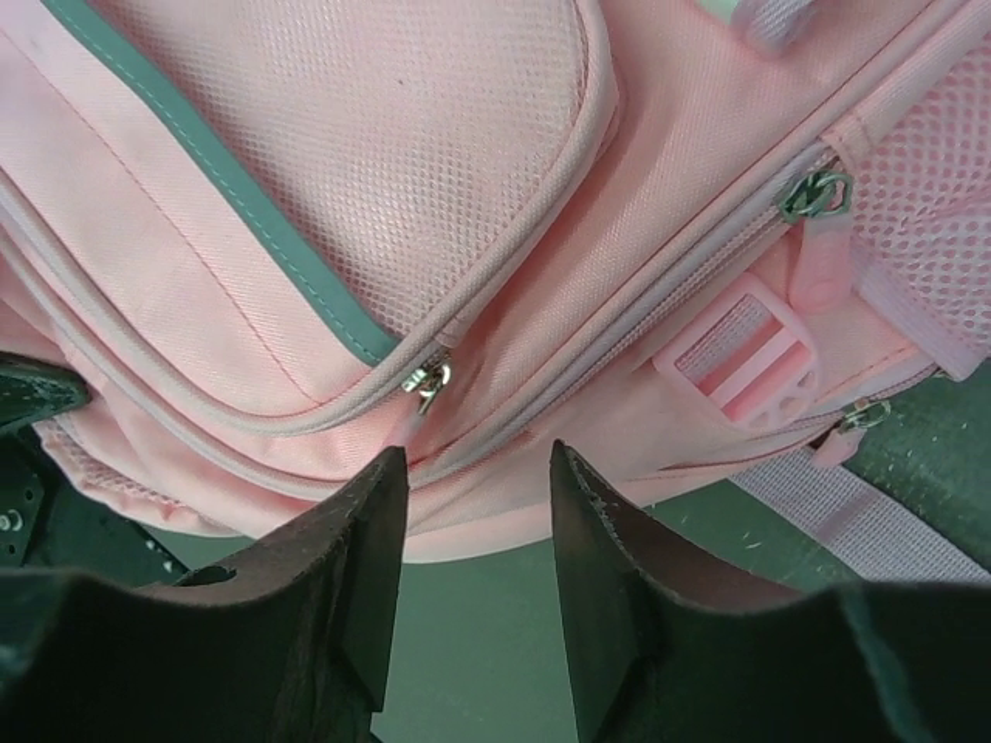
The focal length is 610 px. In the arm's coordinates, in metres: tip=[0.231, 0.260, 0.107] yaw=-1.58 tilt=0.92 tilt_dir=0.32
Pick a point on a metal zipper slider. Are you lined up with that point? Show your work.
Metal zipper slider: pixel (816, 267)
Going straight down, the gripper lands at: (519, 445)
Error right in the picture ≈ 0.079 m
Error up in the picture ≈ 0.052 m
Picture right, in the arm's axes = (cos(yaw), sin(yaw)) = (cos(-1.58), sin(-1.58)) = (-0.009, -1.000)
Picture up, in the arm's axes = (-sin(yaw), cos(yaw)) = (1.000, -0.009)
Move = error right * picture right + error up * picture up = 0.079 * (-0.009, -1.000) + 0.052 * (1.000, -0.009) = (0.051, -0.079) m
Goal = tip + move = (0.231, 0.260) + (0.051, -0.079) = (0.282, 0.181) m
Length of the move = sqrt(0.051^2 + (-0.079)^2) = 0.094 m
Lined up (within 0.02 m)? 0.094 >= 0.02, so no
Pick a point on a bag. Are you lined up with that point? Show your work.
Bag: pixel (315, 232)
Going straight down, the gripper lands at: (519, 445)
Error right in the picture ≈ -0.045 m
Error up in the picture ≈ 0.057 m
Picture right, in the arm's axes = (cos(yaw), sin(yaw)) = (cos(-1.58), sin(-1.58)) = (-0.009, -1.000)
Picture up, in the arm's axes = (-sin(yaw), cos(yaw)) = (1.000, -0.009)
Move = error right * picture right + error up * picture up = -0.045 * (-0.009, -1.000) + 0.057 * (1.000, -0.009) = (0.057, 0.044) m
Goal = tip + move = (0.231, 0.260) + (0.057, 0.044) = (0.288, 0.304) m
Length of the move = sqrt(0.057^2 + 0.044^2) = 0.072 m
Lined up (within 0.02 m)? 0.072 >= 0.02, so no
